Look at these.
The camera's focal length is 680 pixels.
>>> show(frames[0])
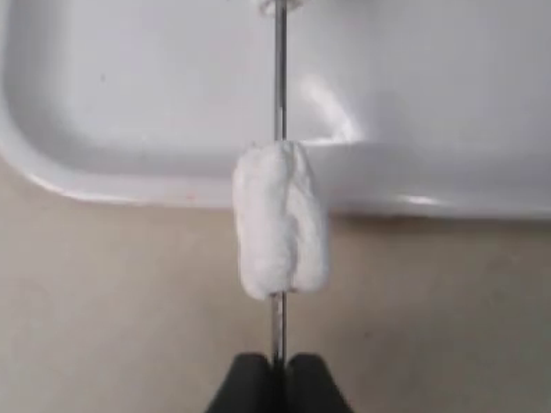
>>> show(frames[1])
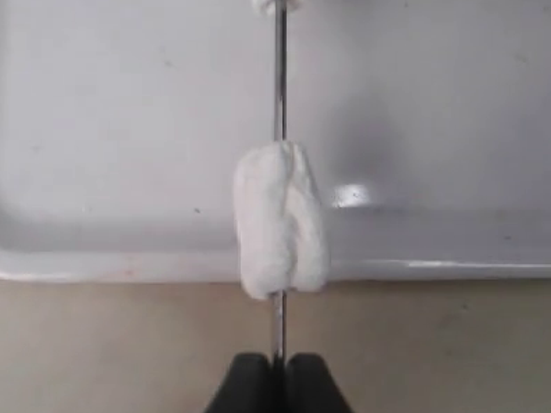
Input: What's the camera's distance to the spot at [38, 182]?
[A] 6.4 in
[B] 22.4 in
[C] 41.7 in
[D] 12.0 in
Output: A
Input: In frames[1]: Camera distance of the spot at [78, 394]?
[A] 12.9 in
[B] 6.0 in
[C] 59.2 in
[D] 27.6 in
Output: B
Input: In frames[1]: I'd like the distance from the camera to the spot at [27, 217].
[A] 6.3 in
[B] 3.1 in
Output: A
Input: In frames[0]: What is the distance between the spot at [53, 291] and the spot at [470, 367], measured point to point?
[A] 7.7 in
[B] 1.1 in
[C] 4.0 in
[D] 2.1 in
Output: C
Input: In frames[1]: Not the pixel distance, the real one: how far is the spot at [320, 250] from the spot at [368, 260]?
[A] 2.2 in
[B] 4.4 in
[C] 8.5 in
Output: A
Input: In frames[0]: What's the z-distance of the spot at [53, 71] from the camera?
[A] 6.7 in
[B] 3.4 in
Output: A
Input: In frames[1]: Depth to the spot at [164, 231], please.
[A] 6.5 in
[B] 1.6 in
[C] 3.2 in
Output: A
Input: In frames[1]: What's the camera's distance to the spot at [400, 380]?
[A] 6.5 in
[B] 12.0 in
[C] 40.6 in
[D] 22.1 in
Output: A
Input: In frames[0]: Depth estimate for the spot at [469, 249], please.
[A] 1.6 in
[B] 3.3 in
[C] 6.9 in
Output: C
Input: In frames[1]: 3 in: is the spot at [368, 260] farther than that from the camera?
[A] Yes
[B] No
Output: A
